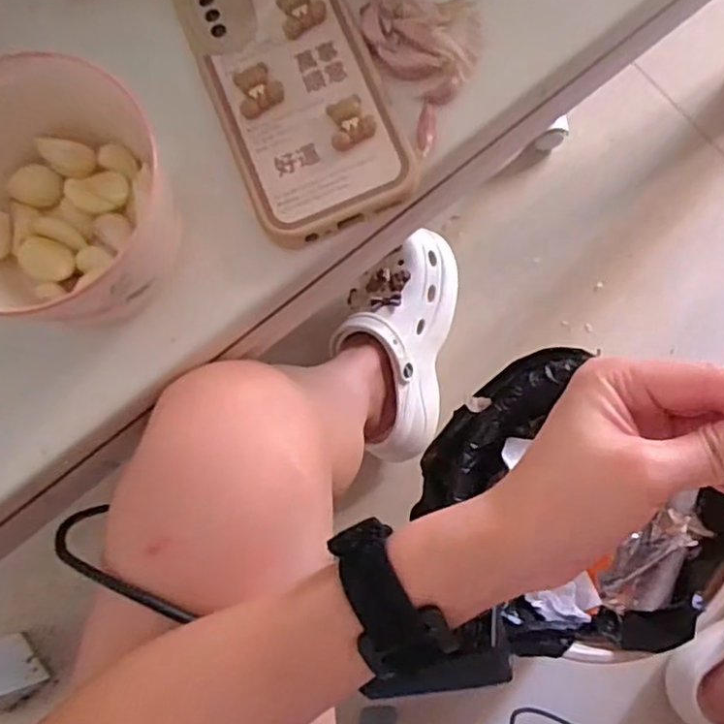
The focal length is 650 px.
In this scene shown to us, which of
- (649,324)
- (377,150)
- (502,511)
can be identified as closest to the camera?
(502,511)

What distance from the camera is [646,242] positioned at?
790mm

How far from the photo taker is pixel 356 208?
0.313 meters

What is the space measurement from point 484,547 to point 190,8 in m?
0.302

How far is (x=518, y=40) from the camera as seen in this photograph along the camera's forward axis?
38.7 cm

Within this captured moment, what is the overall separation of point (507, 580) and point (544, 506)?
36 mm

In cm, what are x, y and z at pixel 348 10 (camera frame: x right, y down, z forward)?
(-0.4, -17.3, 34.7)

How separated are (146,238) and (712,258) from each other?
27.68 inches

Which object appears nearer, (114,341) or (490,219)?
(114,341)

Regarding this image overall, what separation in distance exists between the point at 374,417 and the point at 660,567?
1.036 feet

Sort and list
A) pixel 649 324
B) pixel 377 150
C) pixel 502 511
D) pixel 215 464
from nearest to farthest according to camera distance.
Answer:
pixel 502 511 < pixel 215 464 < pixel 377 150 < pixel 649 324

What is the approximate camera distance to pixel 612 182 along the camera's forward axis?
822mm

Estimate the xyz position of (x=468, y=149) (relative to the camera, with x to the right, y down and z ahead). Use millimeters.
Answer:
(55, -104, 332)

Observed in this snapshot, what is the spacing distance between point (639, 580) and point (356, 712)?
0.390 metres

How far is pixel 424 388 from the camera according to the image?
71.4cm

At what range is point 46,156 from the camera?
1.078ft

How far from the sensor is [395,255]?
0.717 metres

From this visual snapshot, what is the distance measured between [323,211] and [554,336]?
1.728 feet

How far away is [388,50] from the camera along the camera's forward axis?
0.336m

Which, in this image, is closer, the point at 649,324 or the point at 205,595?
the point at 205,595

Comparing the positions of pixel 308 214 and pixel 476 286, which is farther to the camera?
pixel 476 286

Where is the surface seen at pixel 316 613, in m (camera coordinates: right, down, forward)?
(-0.017, 0.097, 0.244)

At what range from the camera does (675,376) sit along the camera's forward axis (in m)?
0.226
